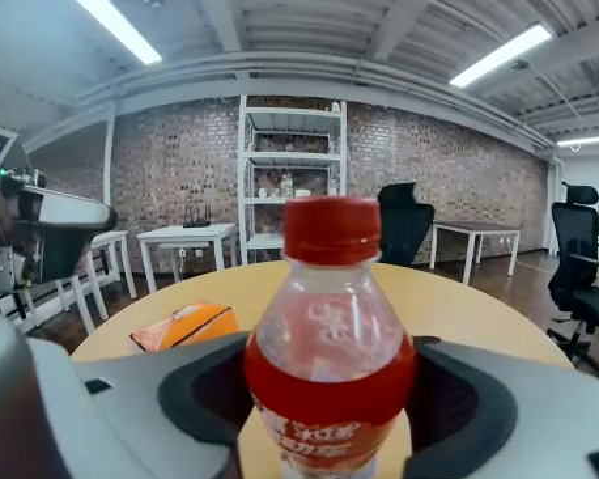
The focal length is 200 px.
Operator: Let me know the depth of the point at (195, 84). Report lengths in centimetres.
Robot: The camera is separated from the point at (195, 84) by 206.9 centimetres.
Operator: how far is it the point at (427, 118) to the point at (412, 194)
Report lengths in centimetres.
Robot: distance from the point at (427, 118) to the point at (412, 194) is roughly 233.9 centimetres
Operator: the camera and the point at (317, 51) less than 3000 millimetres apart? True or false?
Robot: true
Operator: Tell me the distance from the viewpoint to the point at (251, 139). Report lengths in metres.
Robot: The camera is separated from the point at (251, 139) by 2.142 metres.
